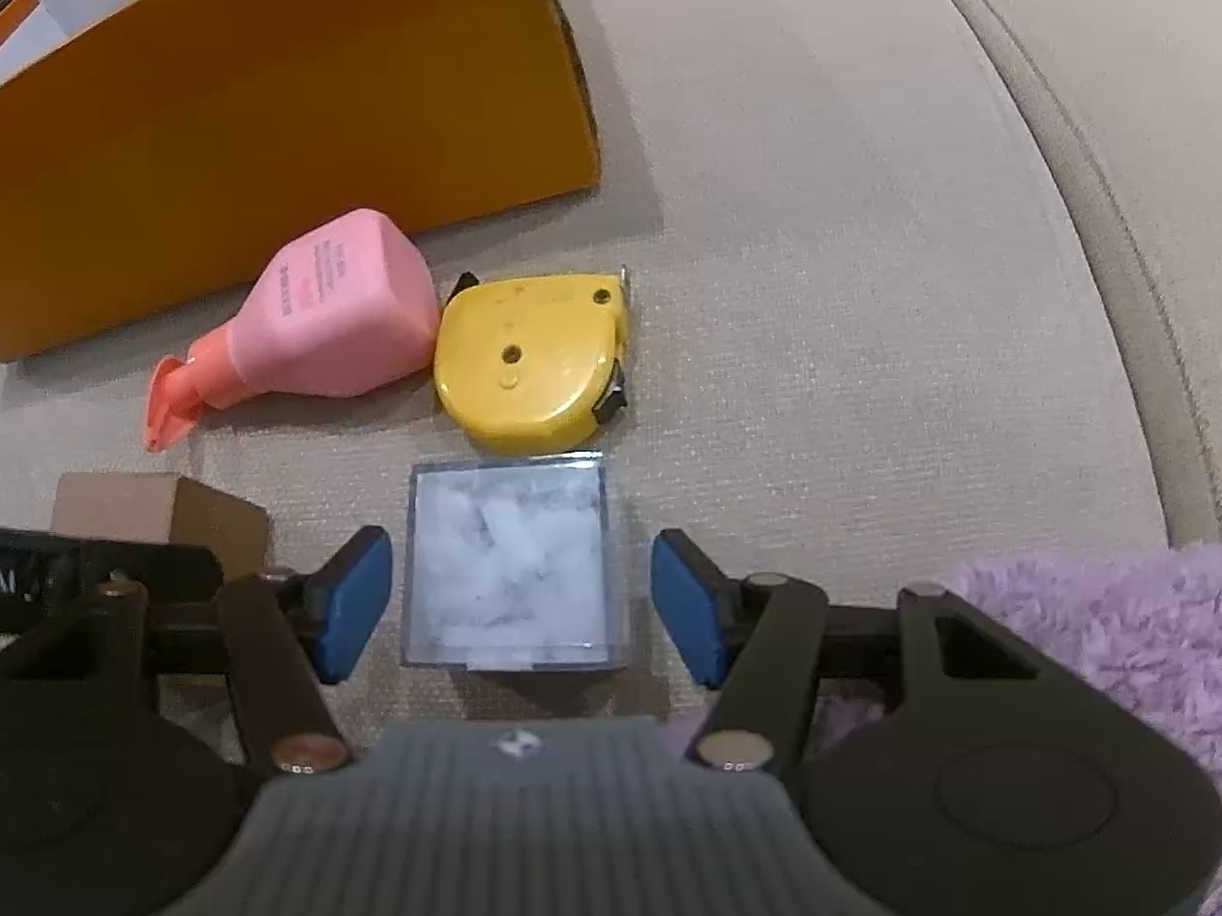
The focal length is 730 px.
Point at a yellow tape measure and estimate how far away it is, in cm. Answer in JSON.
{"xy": [532, 359], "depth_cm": 17.4}
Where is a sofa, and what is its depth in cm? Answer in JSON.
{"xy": [827, 204], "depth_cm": 18.8}
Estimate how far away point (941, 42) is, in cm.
20.5
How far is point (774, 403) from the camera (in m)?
0.17
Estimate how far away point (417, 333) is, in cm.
18.8
